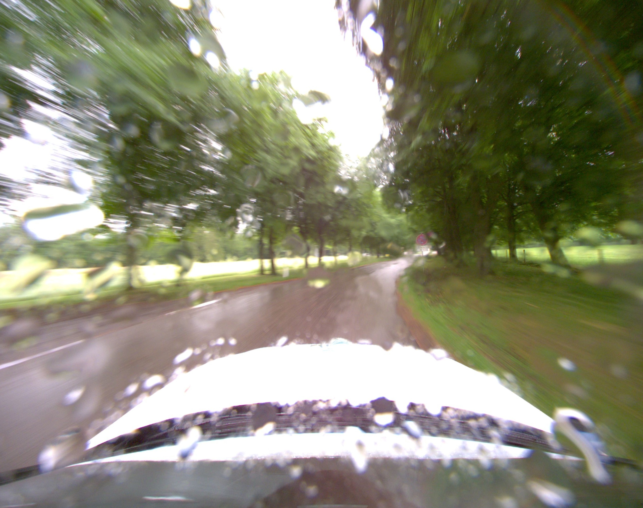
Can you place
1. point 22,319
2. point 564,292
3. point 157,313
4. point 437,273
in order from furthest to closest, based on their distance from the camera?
point 437,273 → point 564,292 → point 22,319 → point 157,313

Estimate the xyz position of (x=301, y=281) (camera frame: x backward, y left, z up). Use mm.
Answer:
(-13276, 1357, -1566)

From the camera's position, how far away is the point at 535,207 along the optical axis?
51.0ft

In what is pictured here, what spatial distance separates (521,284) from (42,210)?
21896 millimetres

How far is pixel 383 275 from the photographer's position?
15.3 meters

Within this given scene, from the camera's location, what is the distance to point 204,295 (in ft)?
31.0

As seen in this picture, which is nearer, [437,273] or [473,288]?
[473,288]

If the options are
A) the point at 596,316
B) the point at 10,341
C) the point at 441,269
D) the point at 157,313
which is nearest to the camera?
the point at 10,341

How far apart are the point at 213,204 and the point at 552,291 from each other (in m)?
19.2

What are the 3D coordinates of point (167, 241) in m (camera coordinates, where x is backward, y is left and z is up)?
(-20.79, 13.70, 0.93)

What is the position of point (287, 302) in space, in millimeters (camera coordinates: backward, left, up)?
(-7271, 1172, -1503)

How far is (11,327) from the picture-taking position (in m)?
5.91

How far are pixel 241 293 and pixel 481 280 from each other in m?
11.0

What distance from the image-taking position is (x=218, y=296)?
878 cm

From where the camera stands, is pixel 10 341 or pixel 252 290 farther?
pixel 252 290

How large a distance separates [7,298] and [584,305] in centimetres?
2637

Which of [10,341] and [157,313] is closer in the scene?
[10,341]

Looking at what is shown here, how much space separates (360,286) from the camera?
1072 centimetres

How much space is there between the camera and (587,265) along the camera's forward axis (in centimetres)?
1456

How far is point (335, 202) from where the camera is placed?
2239 centimetres

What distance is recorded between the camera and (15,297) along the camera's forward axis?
1408 centimetres

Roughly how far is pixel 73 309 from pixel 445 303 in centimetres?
1229

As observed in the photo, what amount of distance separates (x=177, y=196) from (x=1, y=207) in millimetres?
7637
